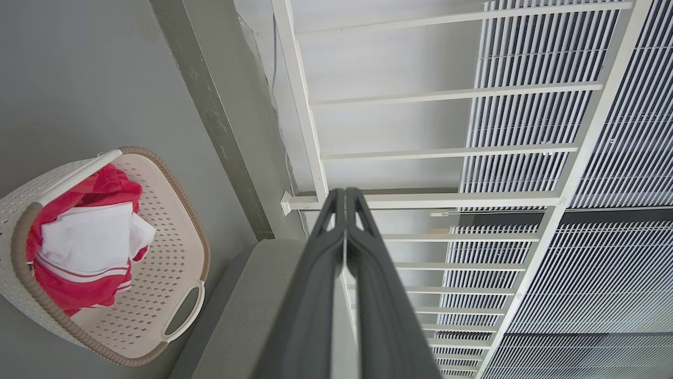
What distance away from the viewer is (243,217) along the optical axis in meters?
0.89

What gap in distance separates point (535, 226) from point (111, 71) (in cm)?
134.4

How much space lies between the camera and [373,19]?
2.690ft

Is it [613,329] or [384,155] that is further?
[613,329]

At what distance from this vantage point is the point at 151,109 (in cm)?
54.3

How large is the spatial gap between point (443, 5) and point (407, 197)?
625 millimetres

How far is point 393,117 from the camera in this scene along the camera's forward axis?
1023 mm

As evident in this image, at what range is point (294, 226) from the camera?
46.39 inches

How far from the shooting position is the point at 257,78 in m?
0.86

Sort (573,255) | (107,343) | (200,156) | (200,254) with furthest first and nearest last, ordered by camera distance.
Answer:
(573,255) → (200,156) → (200,254) → (107,343)

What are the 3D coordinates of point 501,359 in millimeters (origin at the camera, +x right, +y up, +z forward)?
(982, -1012, 1581)

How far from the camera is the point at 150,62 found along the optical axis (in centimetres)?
53.9

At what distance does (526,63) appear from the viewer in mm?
682

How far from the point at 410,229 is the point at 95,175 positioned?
1173mm

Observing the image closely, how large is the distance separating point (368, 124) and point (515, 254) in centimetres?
81.2

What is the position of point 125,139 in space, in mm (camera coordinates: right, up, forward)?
(-396, 94, 485)

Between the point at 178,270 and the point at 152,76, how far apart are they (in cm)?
40.4

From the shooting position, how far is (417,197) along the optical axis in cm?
99.1

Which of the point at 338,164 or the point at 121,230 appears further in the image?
the point at 338,164

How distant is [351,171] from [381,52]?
18.81 inches

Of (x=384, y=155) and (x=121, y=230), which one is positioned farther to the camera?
(x=384, y=155)

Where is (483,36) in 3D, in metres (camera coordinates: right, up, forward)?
(0.378, 0.395, 0.668)

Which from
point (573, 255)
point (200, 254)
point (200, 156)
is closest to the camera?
point (200, 254)
